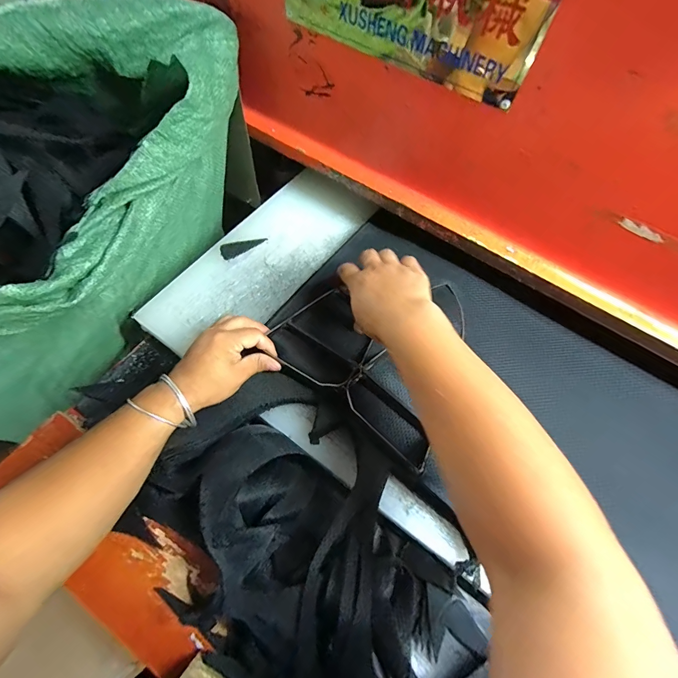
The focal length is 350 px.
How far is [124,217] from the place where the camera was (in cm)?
40.2

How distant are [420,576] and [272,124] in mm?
630

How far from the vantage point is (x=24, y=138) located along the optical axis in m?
0.369

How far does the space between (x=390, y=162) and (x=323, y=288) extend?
0.231m

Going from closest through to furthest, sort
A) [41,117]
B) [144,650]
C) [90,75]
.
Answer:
[144,650] → [41,117] → [90,75]

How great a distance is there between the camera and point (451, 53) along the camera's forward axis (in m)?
0.340

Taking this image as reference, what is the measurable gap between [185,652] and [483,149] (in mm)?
612

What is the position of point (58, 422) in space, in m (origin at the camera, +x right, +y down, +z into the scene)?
(-0.341, 0.102, 0.432)

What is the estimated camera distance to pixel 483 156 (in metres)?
0.417

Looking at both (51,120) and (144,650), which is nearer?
(144,650)

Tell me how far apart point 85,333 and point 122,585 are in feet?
1.026

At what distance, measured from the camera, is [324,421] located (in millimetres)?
414

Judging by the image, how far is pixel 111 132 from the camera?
444 millimetres

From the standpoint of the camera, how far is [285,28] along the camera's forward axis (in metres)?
0.419

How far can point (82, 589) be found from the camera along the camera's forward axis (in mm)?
351

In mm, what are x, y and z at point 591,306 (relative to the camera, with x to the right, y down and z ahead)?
(315, -40, 442)

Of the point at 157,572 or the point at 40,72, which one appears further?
the point at 40,72

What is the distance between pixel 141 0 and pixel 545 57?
433mm

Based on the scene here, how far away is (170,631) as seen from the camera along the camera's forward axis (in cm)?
34.6

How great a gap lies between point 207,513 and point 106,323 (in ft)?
1.048

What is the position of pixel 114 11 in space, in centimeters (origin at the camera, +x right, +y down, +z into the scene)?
(-25.0, -36.4, 39.4)

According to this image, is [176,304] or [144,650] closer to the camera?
[144,650]

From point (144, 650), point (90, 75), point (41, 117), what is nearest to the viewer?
point (144, 650)
